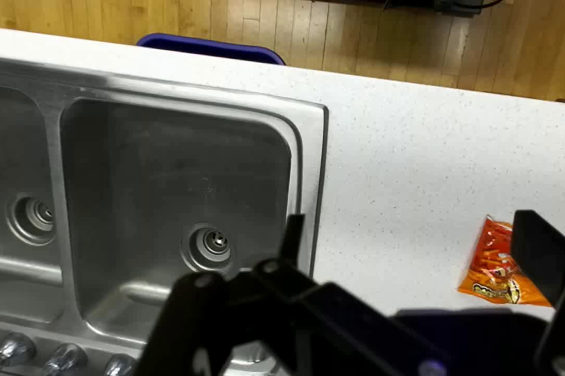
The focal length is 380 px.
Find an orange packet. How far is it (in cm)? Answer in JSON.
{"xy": [495, 281], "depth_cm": 50.5}
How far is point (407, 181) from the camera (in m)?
0.526
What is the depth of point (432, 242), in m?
0.546
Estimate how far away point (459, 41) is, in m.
1.505
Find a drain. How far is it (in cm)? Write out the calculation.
Position in the image: (30, 218)
Opposite edges: (30, 197), (30, 244)
Size in pixels = 244 − 197 = 47 px
True size ≈ 10.0 cm
Distance from the camera = focal length × true size ÷ size in pixels = 380 × 10.0 ÷ 47 = 80.9 cm
